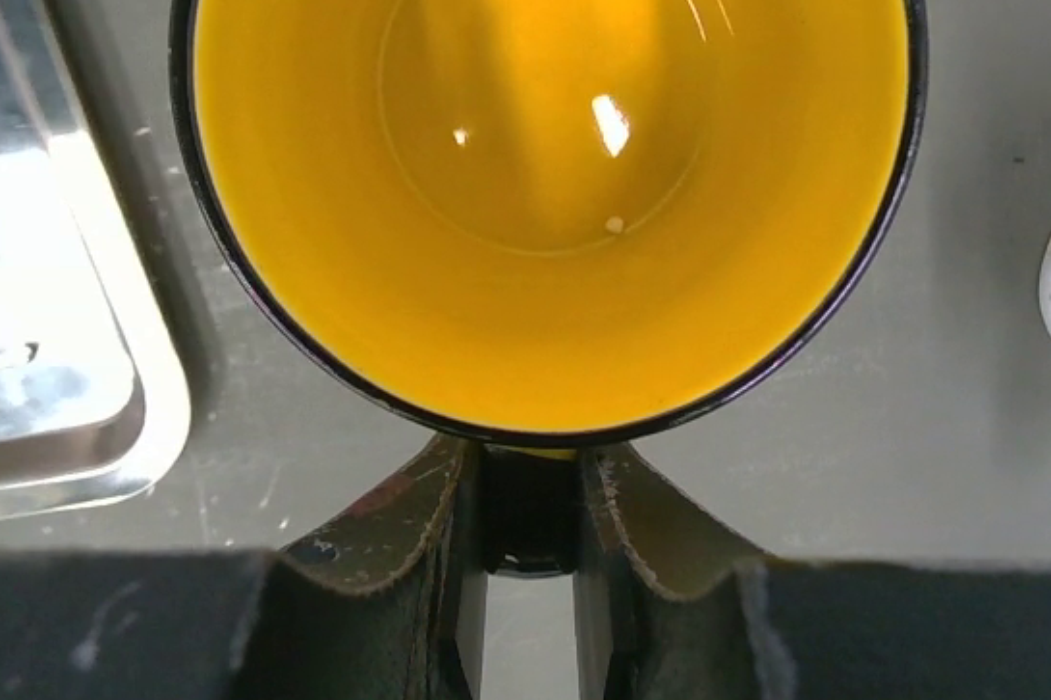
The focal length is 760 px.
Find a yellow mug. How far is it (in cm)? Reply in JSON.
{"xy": [550, 112], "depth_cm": 14.9}
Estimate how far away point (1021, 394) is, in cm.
21.5
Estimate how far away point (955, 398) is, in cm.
21.5
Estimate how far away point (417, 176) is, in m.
0.15
